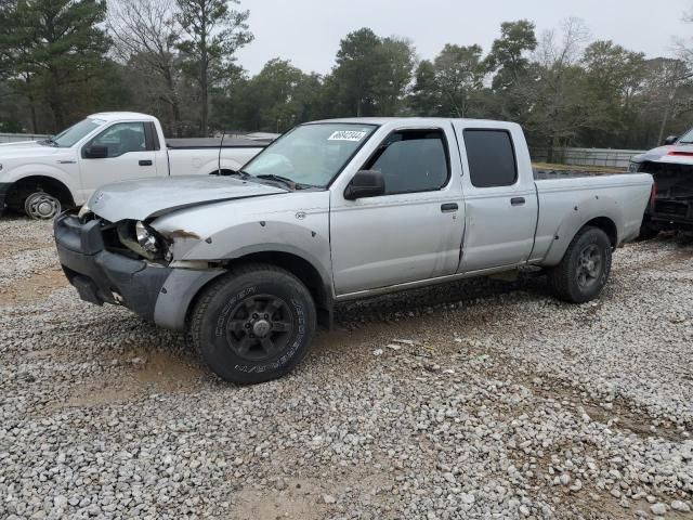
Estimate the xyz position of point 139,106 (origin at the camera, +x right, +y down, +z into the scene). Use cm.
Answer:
(-1447, -1069, 3897)

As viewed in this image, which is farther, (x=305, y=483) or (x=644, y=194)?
(x=644, y=194)

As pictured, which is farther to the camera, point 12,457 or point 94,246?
point 94,246

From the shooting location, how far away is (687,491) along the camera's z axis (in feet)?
9.43

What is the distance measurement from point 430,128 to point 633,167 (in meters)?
6.13

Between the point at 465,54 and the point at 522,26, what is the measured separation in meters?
5.70

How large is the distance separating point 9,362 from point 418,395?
2868 mm

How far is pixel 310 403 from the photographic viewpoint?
3547 mm

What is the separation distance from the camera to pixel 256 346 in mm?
3740

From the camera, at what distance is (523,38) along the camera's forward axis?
173 feet

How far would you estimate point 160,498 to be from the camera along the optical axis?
2.62 meters

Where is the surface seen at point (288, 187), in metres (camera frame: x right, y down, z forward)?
(-0.41, -0.52, 4.00)

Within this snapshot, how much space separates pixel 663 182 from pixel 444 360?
261 inches

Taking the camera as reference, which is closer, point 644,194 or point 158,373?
point 158,373

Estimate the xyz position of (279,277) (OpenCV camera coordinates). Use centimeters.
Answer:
(-44, 12, 366)

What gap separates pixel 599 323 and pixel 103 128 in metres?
7.81

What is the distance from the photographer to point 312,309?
3.84 metres

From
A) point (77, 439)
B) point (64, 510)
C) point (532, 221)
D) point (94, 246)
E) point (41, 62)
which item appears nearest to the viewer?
point (64, 510)

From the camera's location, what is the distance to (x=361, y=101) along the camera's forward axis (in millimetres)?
56531

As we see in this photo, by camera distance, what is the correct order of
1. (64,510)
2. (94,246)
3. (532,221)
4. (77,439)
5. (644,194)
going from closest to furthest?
(64,510) → (77,439) → (94,246) → (532,221) → (644,194)

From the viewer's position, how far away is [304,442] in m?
3.14

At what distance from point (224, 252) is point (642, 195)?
4.90 metres

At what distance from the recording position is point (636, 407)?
371cm
